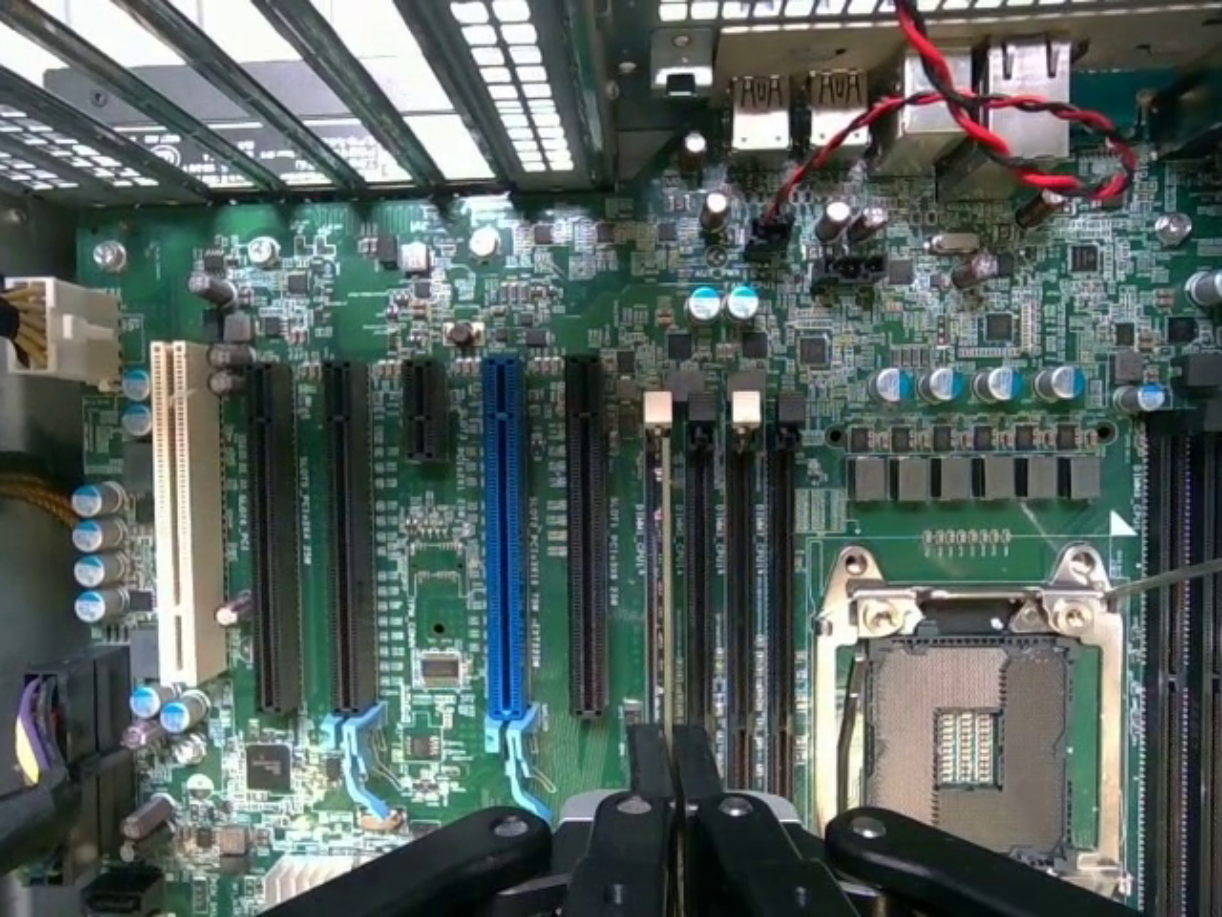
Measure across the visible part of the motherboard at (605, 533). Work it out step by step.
True size ≈ 27.5 cm
Endpoints: (98, 540), (1198, 526)
Size in the image = √((1198 - 98)² + (540 - 526)²) = 1100 px
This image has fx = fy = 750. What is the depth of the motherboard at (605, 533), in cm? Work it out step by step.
Distance from the camera = focal length · true size / size in the image = 750 · 27.5 / 1100 = 18.8 cm
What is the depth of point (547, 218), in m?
0.19
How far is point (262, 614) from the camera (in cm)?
19.0
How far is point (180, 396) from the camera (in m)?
0.18
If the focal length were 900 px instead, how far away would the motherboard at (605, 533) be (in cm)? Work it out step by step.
Distance from the camera = focal length · true size / size in the image = 900 · 27.5 / 1100 = 22.5 cm
